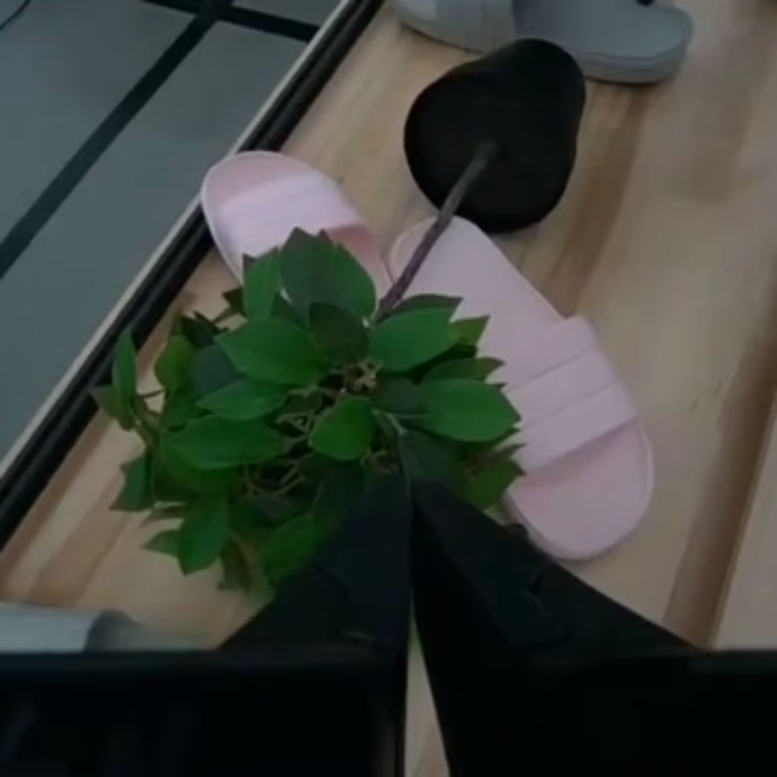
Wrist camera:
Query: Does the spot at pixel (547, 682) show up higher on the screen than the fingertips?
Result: No
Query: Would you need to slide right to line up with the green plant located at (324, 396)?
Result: No
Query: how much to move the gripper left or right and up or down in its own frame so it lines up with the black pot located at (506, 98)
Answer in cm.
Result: Right by 9.1 centimeters, up by 8.2 centimeters
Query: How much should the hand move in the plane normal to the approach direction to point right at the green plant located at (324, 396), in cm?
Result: Left by 1.9 centimeters, down by 3.9 centimeters
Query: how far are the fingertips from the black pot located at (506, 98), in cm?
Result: 40.9 centimeters
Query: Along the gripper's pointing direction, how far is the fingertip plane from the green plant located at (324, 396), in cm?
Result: 16.2 centimeters
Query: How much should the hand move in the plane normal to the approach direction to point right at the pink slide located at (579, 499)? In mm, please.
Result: Right by 123 millimeters, down by 138 millimeters
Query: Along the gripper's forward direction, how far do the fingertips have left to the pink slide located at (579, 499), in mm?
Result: 262 millimeters
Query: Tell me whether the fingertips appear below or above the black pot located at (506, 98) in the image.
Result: Below
